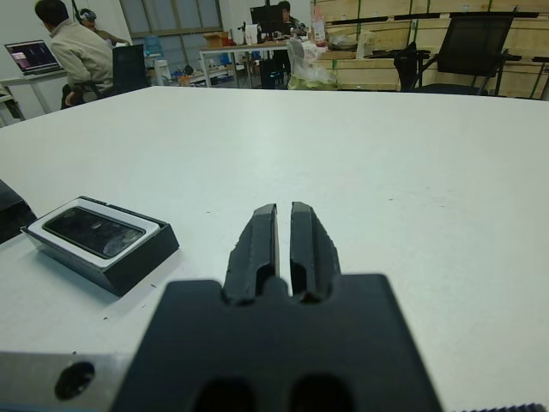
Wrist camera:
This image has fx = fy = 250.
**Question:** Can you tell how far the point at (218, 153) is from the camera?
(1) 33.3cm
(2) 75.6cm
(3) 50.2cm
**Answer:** (1)

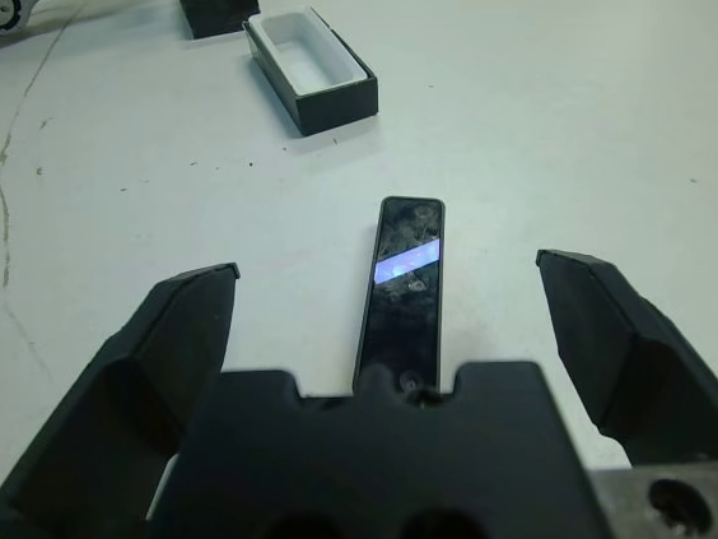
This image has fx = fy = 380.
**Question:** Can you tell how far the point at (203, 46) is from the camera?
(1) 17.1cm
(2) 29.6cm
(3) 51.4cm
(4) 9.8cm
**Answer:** (2)

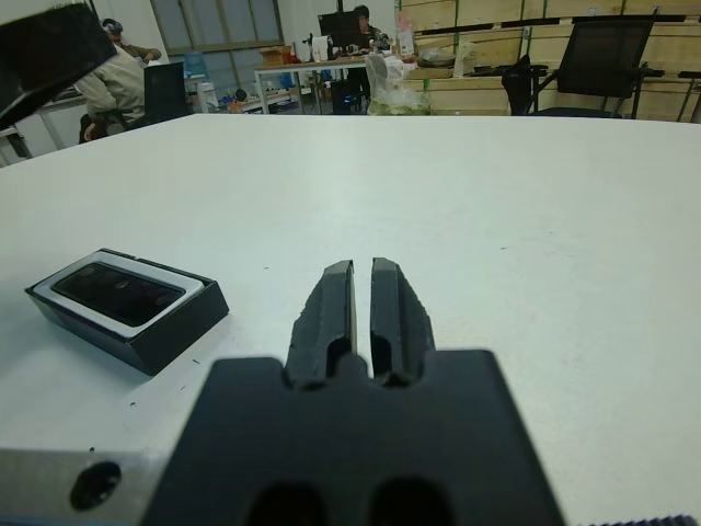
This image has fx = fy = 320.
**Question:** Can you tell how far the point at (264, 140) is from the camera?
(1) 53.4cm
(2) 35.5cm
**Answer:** (1)

